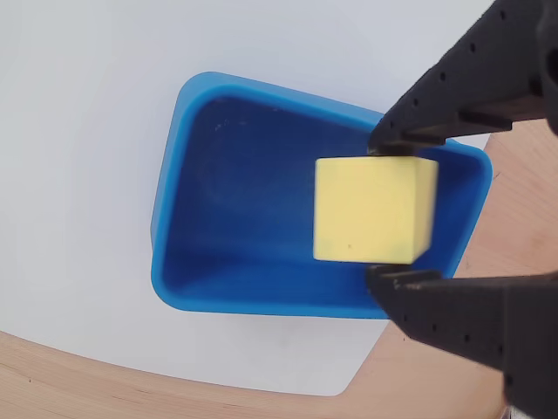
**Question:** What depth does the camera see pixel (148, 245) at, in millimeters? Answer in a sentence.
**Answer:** Along the camera's viewing axis, pixel (148, 245) is 203 millimetres out.

